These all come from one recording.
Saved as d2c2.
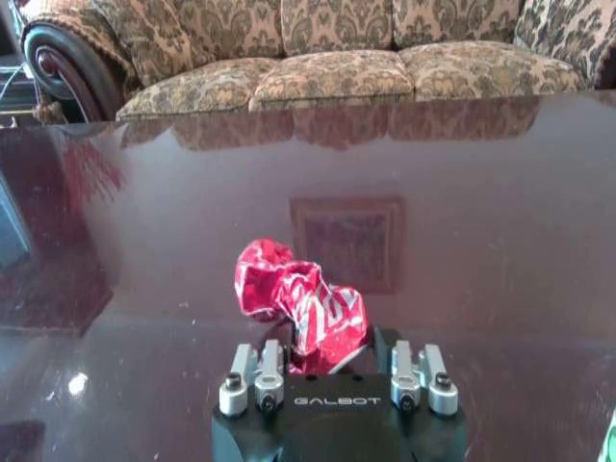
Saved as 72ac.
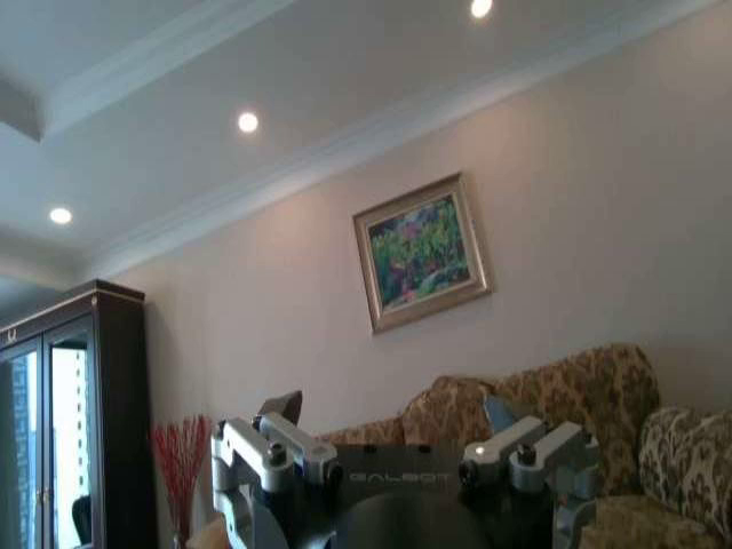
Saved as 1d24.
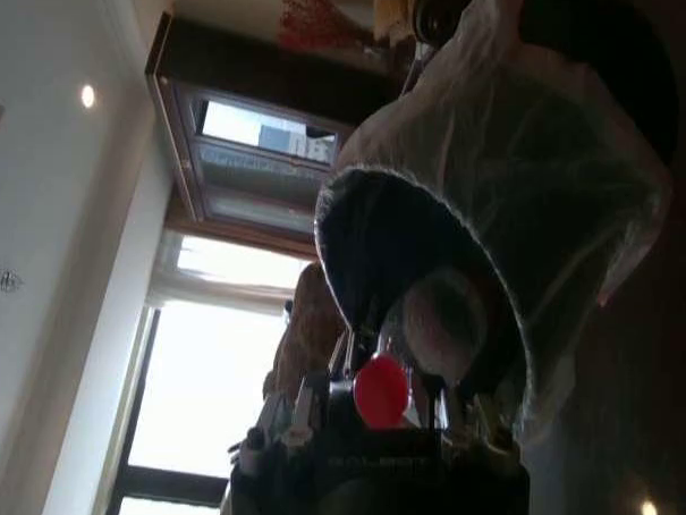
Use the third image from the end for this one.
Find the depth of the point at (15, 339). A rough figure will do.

0.3 m.

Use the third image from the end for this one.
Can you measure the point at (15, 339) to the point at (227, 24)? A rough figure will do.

1.5 m.

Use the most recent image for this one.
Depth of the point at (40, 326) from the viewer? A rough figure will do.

2.3 m.

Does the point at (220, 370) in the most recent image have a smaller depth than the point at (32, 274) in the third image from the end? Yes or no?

No.

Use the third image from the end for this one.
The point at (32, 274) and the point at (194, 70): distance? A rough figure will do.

1.2 m.

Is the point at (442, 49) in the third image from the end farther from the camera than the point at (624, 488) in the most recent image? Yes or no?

Yes.

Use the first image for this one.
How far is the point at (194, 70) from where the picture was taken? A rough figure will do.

1.4 m.

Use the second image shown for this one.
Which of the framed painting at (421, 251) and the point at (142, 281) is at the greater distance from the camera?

The point at (142, 281).

